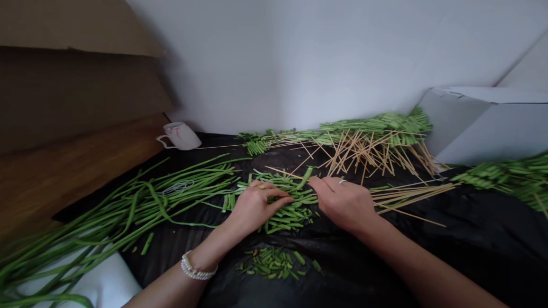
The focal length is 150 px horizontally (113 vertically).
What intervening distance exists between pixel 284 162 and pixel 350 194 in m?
0.299

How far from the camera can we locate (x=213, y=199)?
364 millimetres

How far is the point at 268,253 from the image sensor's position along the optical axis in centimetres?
23.6

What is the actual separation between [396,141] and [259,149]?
433mm

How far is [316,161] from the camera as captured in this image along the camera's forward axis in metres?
0.466

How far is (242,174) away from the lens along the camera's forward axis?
1.448 feet

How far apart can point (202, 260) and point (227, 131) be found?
56.8 centimetres

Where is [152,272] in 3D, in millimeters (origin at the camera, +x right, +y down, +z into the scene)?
(-194, 252, 239)

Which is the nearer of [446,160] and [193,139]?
[446,160]

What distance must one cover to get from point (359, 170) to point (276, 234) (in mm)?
308

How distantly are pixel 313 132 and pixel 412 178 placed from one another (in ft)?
1.161

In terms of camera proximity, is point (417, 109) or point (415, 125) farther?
point (417, 109)

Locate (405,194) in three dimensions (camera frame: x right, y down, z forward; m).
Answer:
(0.300, 0.124, 0.300)

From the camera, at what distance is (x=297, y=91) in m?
0.565

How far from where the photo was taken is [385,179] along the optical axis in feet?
1.161

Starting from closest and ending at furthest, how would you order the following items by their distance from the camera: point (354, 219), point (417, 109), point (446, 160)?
point (354, 219) < point (446, 160) < point (417, 109)

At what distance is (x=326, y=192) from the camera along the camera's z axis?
7.75 inches

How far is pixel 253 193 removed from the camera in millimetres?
249

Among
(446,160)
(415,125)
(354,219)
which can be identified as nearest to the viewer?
(354,219)

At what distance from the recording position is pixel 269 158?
50.8 cm

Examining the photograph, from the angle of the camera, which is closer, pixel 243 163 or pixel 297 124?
pixel 243 163

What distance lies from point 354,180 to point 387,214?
125mm

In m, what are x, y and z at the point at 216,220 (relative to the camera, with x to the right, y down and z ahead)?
(-0.122, 0.188, 0.315)
